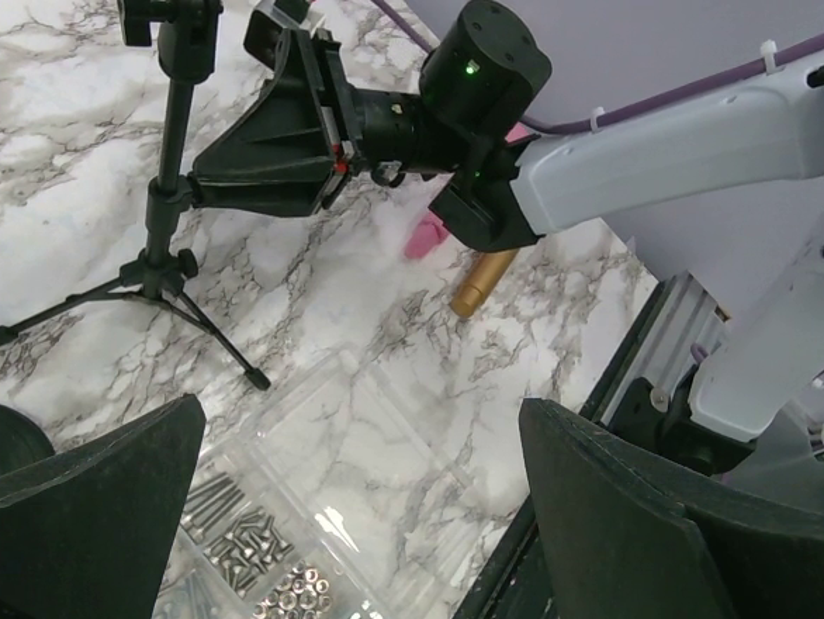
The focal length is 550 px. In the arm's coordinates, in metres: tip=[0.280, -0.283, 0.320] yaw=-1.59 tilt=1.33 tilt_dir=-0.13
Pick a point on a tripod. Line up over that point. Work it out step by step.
Tripod: pixel (189, 34)
Going straight down, the gripper lands at: (209, 525)
Error right in the image ≈ -0.064 m
Error up in the image ≈ 0.148 m
Image right, in the arm's axes = (cos(yaw), sin(yaw)) = (cos(-1.59), sin(-1.59)) = (-0.019, -1.000)
Image up, in the arm's axes = (-sin(yaw), cos(yaw)) = (1.000, -0.019)
Move = error right × image right + error up × image up = -0.064 × (-0.019, -1.000) + 0.148 × (1.000, -0.019) = (0.149, 0.061) m
Target = tip + move = (0.280, -0.283) + (0.149, 0.061) = (0.429, -0.222) m
Distance to move = √(0.149² + 0.061²) = 0.161 m
Lined up before the move (within 0.02 m)? 0.161 ≥ 0.02, so no
